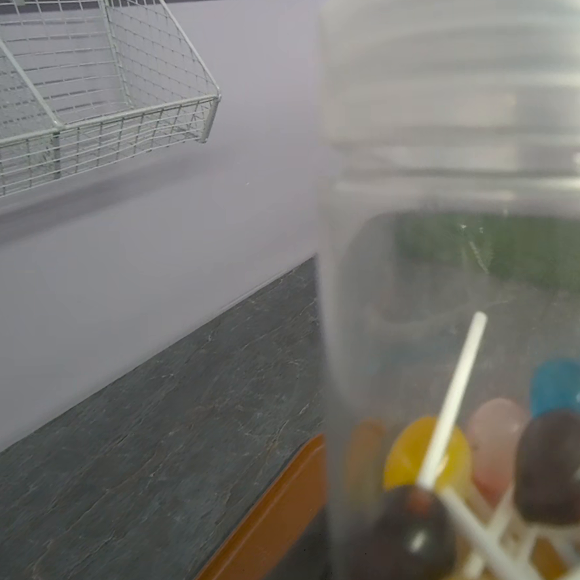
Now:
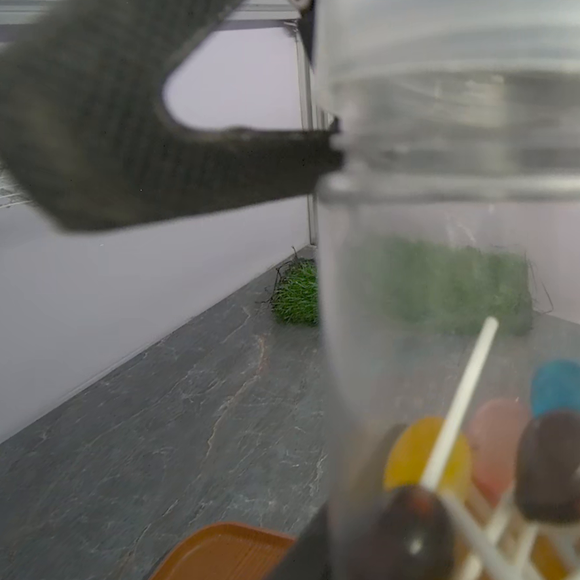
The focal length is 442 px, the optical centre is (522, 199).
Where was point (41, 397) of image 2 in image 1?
[206, 307]
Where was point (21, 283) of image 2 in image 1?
[191, 211]
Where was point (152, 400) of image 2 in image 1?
[287, 319]
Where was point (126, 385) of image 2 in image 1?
[267, 305]
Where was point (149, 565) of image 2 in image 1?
[288, 453]
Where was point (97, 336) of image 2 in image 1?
[245, 262]
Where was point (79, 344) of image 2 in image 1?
[232, 267]
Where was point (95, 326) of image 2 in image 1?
[243, 253]
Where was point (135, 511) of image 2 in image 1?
[277, 408]
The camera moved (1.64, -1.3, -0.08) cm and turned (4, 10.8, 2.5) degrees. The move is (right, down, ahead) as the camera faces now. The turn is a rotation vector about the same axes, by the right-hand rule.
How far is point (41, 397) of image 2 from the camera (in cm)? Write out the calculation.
Match in image 1: (206, 307)
Lens distortion: small, but non-square pixels can throw off triangulation
Depth by eye ≈ 48.5 cm
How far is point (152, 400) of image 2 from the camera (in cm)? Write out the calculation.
Match in image 1: (287, 319)
Lens distortion: small, but non-square pixels can throw off triangulation
Depth by eye ≈ 50.0 cm
